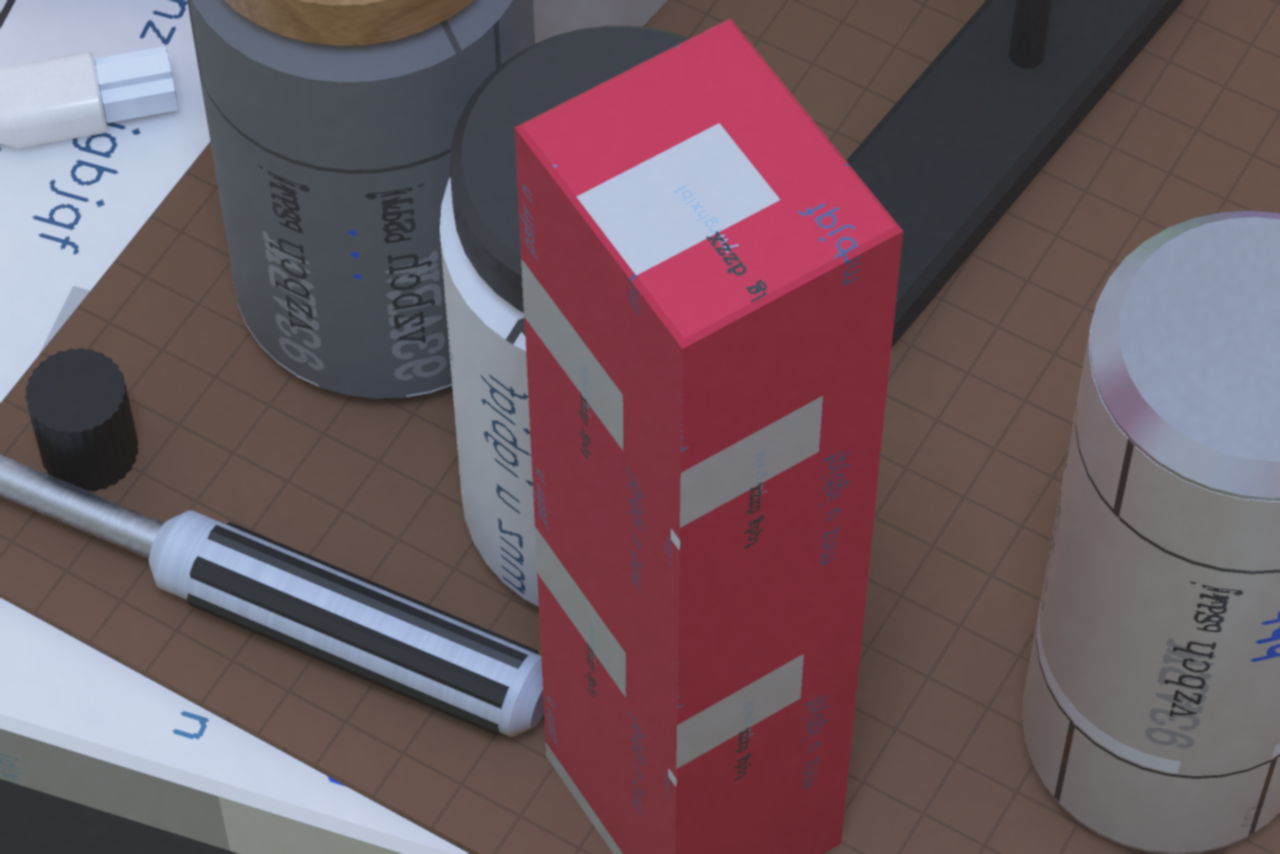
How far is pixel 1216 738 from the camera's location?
643 millimetres

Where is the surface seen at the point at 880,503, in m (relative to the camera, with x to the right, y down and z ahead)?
(0.046, 0.015, 0.725)

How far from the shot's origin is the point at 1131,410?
0.581 meters

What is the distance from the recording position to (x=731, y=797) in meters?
0.641

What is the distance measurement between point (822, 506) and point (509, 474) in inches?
4.34

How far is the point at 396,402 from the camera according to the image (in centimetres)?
73.8

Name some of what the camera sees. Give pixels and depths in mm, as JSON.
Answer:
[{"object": "box", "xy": [702, 448], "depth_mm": 537}, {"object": "cap", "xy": [82, 419], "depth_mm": 710}]

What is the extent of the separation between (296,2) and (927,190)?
0.542ft

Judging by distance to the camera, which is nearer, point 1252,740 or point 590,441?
point 590,441

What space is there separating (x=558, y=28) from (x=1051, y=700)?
17.6 cm

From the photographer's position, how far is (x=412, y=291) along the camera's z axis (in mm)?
701

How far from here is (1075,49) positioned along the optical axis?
30.21 inches

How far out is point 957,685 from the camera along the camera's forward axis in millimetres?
705

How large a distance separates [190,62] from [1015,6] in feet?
0.559

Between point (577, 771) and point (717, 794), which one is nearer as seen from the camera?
point (717, 794)

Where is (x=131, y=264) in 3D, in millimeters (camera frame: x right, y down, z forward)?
(-101, -32, 755)

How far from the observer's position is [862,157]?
2.472 feet

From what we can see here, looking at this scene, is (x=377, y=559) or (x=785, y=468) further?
(x=377, y=559)
